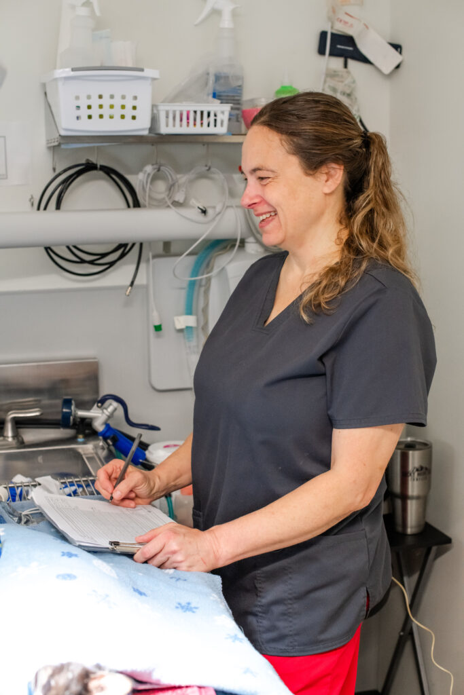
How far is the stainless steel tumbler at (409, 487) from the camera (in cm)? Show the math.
Endpoints: (411, 438), (404, 535)
Physical span: about 25.2 cm
Apparent span = sqrt((411 - 404)^2 + (535 - 438)^2) = 97 px
Focal length: about 710 px
Depth = focal length * physical span / apparent span = 710 * 25.2 / 97 = 184.5 cm
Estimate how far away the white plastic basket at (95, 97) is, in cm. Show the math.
Endpoints: (46, 99), (152, 99)
Physical span: about 24.5 cm
Apparent span = 152 - 46 = 106 px
Depth = focal length * physical span / apparent span = 710 * 24.5 / 106 = 164.1 cm
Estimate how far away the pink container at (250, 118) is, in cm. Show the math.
Endpoints: (259, 106), (246, 128)
Physical span: about 6.5 cm
Apparent span = sqrt((259 - 246)^2 + (128 - 106)^2) = 26 px
Depth = focal length * physical span / apparent span = 710 * 6.5 / 26 = 177.5 cm
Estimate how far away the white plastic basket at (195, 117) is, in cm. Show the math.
Endpoints: (152, 118), (228, 119)
Physical span: about 18.7 cm
Apparent span = sqrt((228 - 152)^2 + (119 - 118)^2) = 76 px
Depth = focal length * physical span / apparent span = 710 * 18.7 / 76 = 174.7 cm
